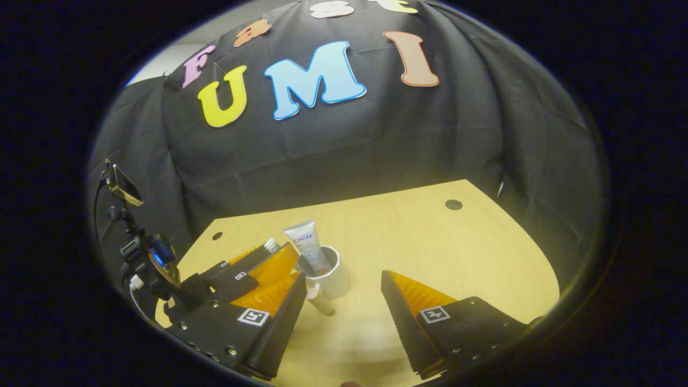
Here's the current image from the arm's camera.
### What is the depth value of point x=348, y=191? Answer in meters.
0.636 meters or so.

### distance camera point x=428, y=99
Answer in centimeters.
Estimated at 44.3 centimeters.

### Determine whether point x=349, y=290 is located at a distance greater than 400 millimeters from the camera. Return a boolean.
False

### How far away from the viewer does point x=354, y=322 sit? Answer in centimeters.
Roughly 21.1 centimeters from the viewpoint.

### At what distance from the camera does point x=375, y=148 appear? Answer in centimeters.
Roughly 55.1 centimeters.

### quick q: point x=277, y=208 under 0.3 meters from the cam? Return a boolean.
False

